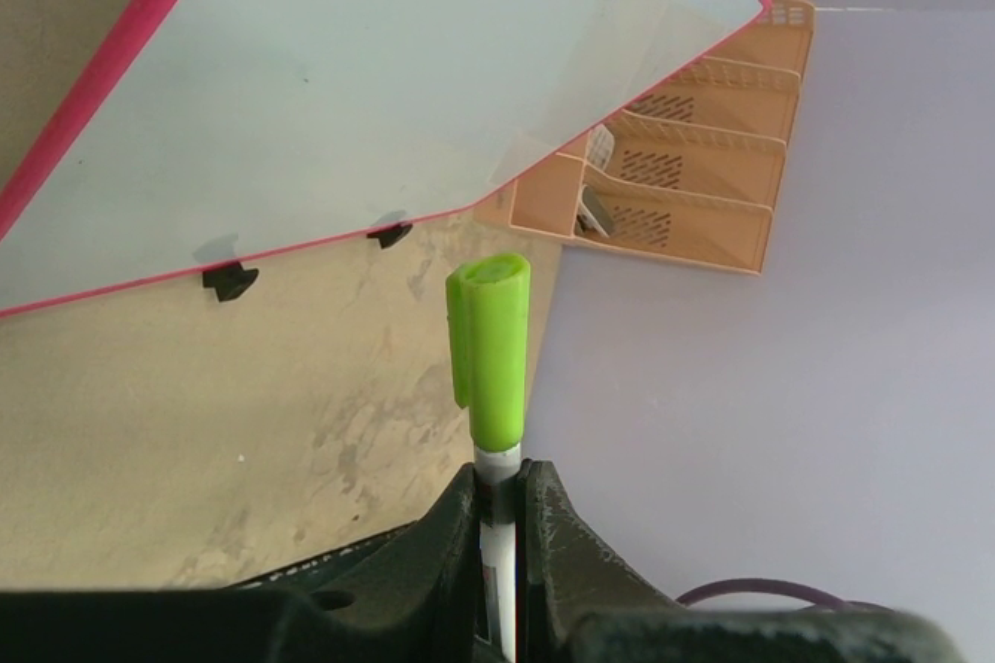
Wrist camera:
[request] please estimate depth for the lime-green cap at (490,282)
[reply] 10.5 centimeters
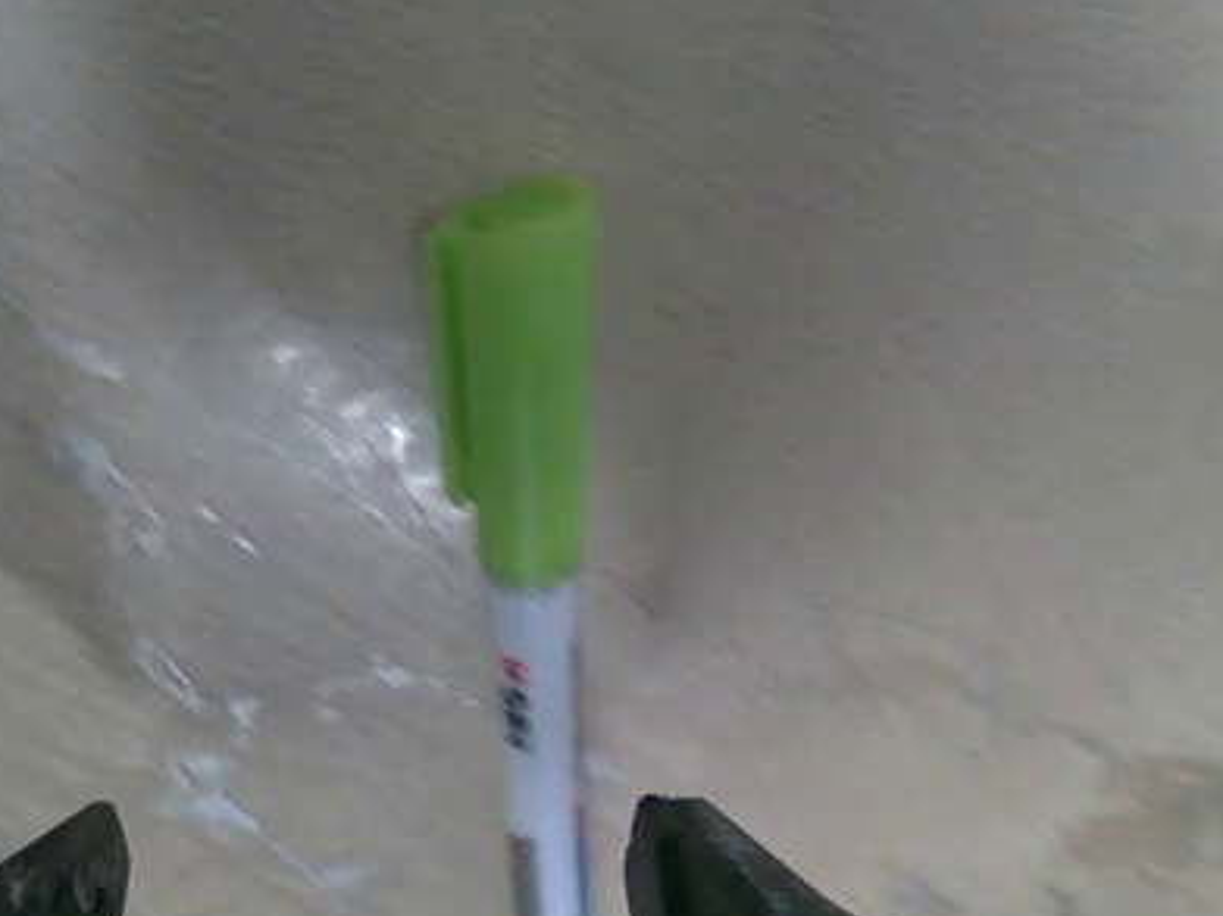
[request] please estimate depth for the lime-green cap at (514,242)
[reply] 12.1 centimeters
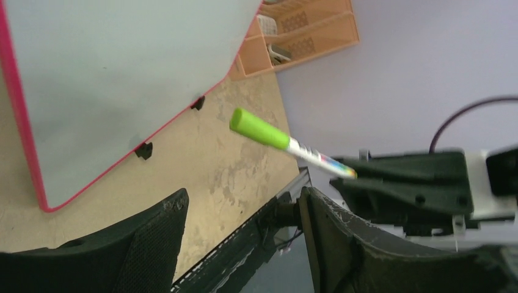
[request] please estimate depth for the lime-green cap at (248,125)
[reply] 13.3 centimeters
